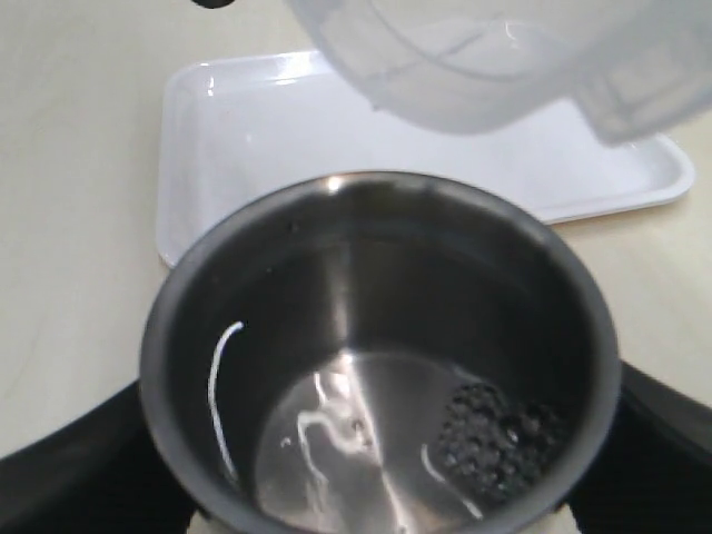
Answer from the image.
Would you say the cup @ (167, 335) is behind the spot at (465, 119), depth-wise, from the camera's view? no
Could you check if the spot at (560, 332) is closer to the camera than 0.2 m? yes
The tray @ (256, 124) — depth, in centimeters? 32.7 cm
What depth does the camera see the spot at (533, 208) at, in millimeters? 274 mm
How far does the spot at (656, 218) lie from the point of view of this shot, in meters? 0.269 m
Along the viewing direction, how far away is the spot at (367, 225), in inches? 4.4 in
